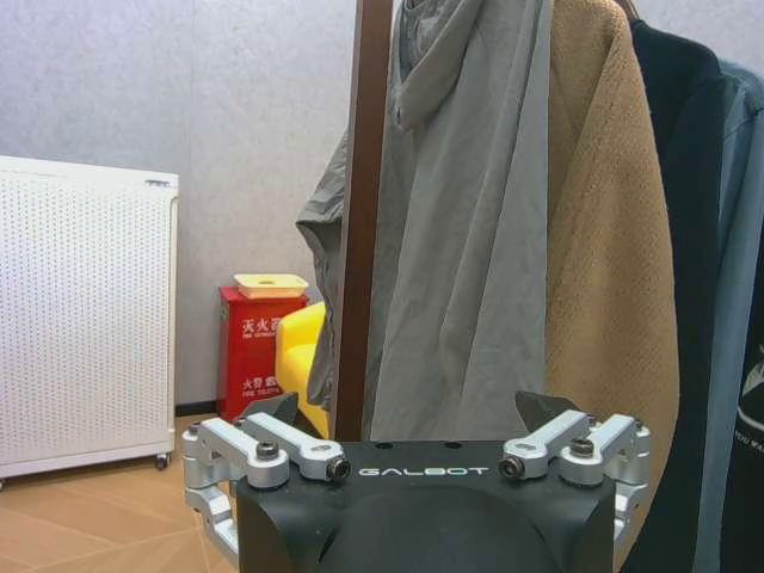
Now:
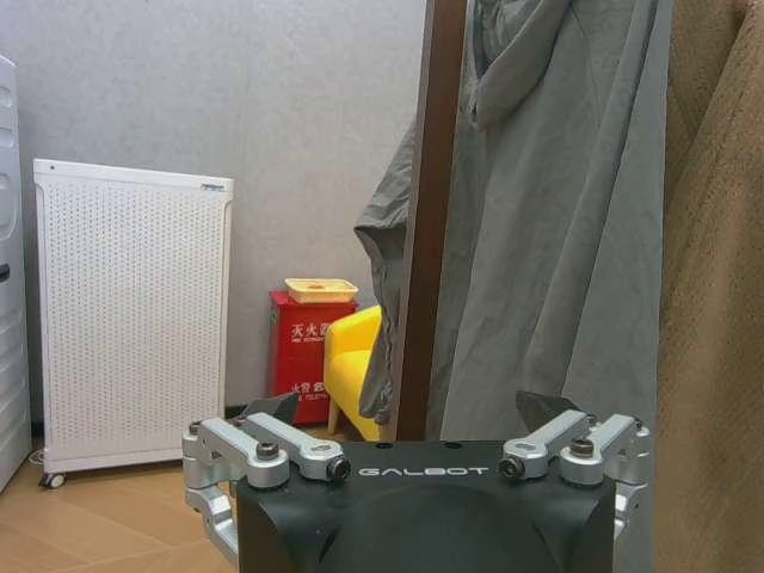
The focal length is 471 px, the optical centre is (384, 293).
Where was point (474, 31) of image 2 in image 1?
[400, 40]
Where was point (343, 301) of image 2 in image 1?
[293, 296]
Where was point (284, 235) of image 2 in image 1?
[233, 231]
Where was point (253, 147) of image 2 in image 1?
[199, 142]
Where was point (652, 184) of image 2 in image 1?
[537, 180]
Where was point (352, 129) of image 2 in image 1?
[300, 125]
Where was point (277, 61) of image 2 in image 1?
[222, 56]
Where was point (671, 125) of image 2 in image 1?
[560, 130]
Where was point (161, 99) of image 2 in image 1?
[100, 92]
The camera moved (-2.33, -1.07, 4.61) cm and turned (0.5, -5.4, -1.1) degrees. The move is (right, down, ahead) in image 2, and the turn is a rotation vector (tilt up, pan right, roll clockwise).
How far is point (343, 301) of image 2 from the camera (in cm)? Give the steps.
Match in image 1: (293, 296)
Lens distortion: small
Corrected for the turn = (293, 296) rotated by (-0.5, 5.4, 1.1) degrees = (338, 299)
Parallax in x = 338 - 343 = -5 px, too small to triangulate
Depth by eye ≈ 187.3 cm
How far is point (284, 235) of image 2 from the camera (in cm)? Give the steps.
Match in image 1: (233, 231)
Lens distortion: small
Corrected for the turn = (233, 231) rotated by (-0.5, 5.4, 1.1) degrees = (282, 234)
Parallax in x = 282 - 284 = -2 px, too small to triangulate
Depth by eye ≈ 198.9 cm
